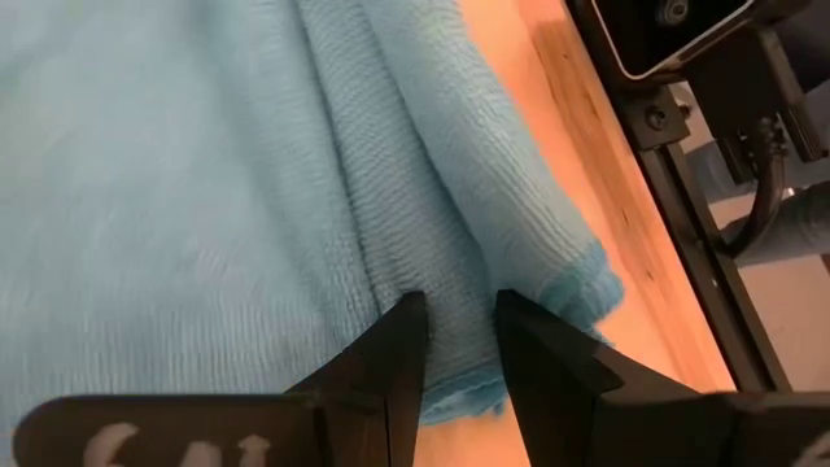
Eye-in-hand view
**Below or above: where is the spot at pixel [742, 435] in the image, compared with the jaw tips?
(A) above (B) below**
(B) below

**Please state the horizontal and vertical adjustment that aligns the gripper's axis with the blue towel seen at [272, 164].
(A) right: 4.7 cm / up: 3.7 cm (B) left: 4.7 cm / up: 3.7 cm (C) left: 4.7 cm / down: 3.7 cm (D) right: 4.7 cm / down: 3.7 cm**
(B) left: 4.7 cm / up: 3.7 cm

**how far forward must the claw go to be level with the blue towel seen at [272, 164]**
0.9 cm

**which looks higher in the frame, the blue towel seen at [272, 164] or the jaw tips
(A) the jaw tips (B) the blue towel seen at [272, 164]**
(B) the blue towel seen at [272, 164]

